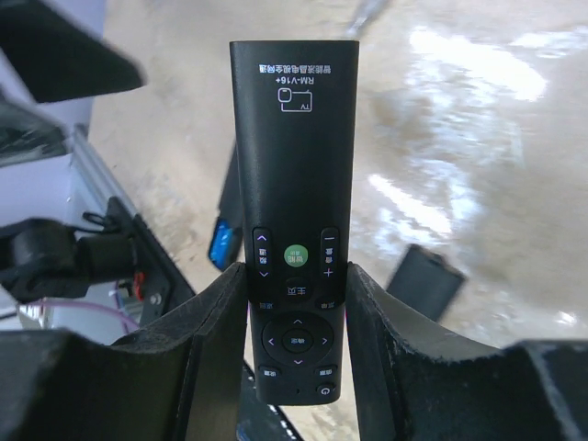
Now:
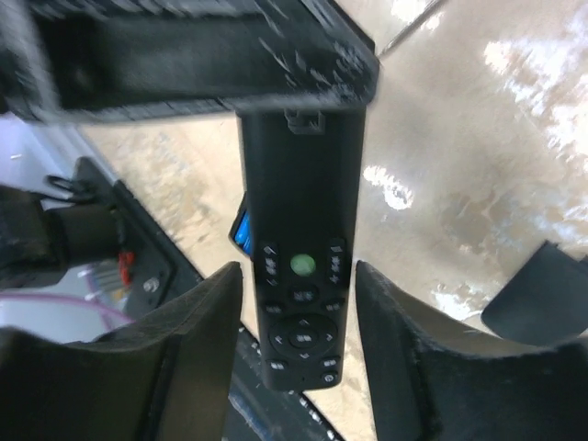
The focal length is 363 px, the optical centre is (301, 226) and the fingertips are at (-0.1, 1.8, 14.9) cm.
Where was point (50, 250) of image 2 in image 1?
[75, 264]
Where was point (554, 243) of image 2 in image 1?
[417, 245]
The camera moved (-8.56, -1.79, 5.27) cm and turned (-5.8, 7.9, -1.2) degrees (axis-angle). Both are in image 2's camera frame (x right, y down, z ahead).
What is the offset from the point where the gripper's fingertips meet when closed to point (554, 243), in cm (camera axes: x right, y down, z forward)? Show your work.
Same point in image 1: (417, 245)
Lens distortion: small
Corrected for the turn = (417, 245) rotated by (5.8, -7.9, 1.2) degrees = (364, 210)
Shift in x = 364 - 554 = -190 px
Pixels from centre = 364 - 301 = 63 px
Depth = (focal length * move right - pixels from centre * move ahead) / shift = (363 * (-8.56) - 63 * 5.27) / (-190) = (-3107.28 - 332.01) / (-190) = -3439.29 / (-190) = 18.1 cm
Right of the camera ≈ 12.8 cm
Down from the camera ≈ 0.9 cm
Offset = (right, down, depth) - fingertips = (12.8, 0.9, 18.1) - (-0.1, 1.8, 14.9) = (12.9, -0.9, 3.2) cm
Is that point where the fingertips would close? no
